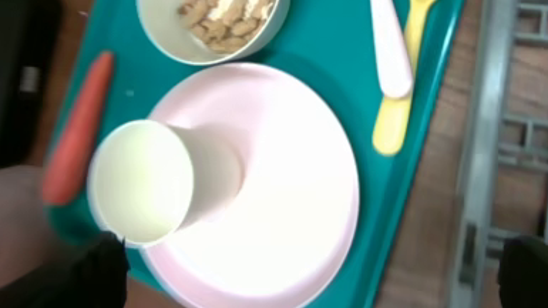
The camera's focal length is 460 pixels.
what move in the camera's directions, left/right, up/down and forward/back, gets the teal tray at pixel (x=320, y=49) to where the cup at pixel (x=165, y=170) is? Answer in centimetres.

9.8 to the left, 8.1 down, 6.2 back

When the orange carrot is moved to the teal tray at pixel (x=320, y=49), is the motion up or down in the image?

up

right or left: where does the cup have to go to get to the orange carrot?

left

